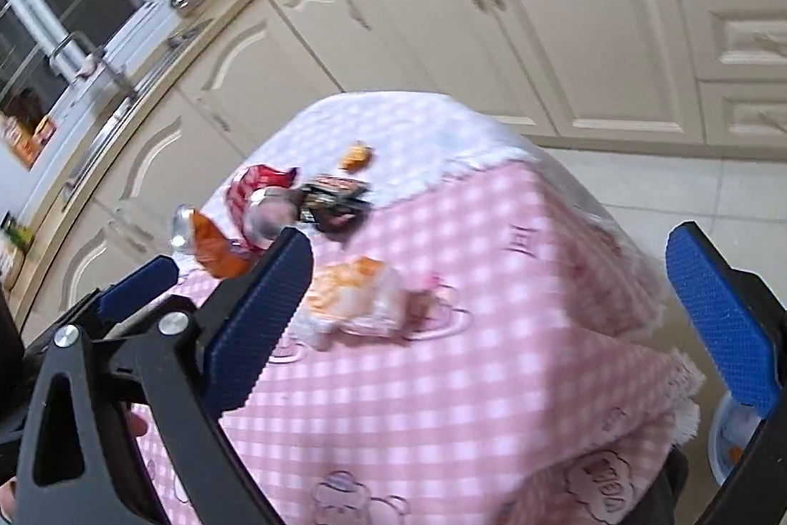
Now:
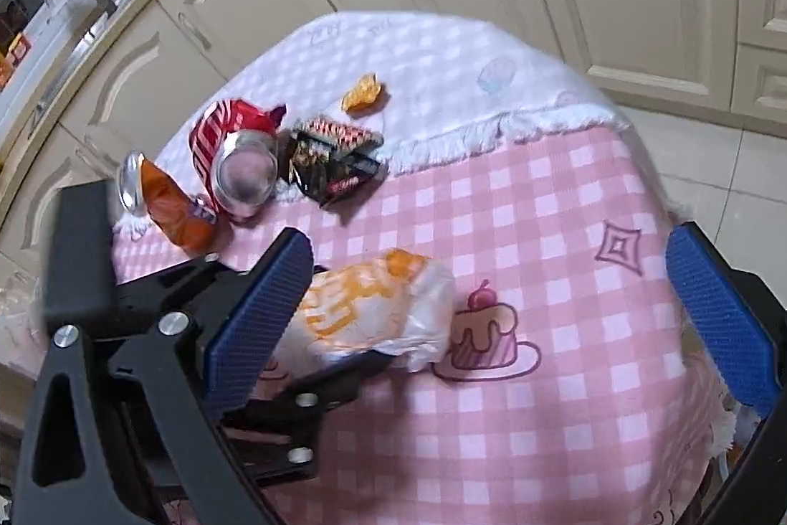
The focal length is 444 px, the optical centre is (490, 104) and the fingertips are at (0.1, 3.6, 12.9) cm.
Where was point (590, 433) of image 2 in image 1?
[502, 368]
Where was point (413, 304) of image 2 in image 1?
[376, 293]
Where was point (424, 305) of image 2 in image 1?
[383, 293]
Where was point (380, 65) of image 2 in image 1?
[367, 134]
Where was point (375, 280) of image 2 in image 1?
[350, 276]
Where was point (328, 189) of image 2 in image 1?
[331, 223]
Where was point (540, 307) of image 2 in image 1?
[471, 285]
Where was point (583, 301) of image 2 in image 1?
[498, 279]
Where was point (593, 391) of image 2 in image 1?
[504, 338]
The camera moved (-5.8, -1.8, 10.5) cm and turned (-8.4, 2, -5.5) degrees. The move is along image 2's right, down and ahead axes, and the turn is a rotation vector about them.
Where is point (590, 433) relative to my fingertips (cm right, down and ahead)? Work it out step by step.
In image 1: (502, 368)
Lens distortion: too large to triangulate
Depth by eye ~ 14.6 cm
Right of the camera ~ 4.3 cm
Down from the camera ~ 14.0 cm
From the fingertips = (right, down, depth) - fingertips = (4.3, 14.0, 14.6) - (0.1, 3.6, 12.9) = (4.2, 10.4, 1.7) cm
If I closed now, would that point be between the fingertips? no
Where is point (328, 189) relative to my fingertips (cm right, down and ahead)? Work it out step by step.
In image 1: (331, 223)
Lens distortion: too large to triangulate
Depth by eye ~ 26.9 cm
Right of the camera ~ -10.4 cm
Down from the camera ~ 5.5 cm
From the fingertips = (right, down, depth) - fingertips = (-10.4, 5.5, 26.9) - (0.1, 3.6, 12.9) = (-10.5, 1.9, 14.0) cm
If I closed now, would that point be between the fingertips? no
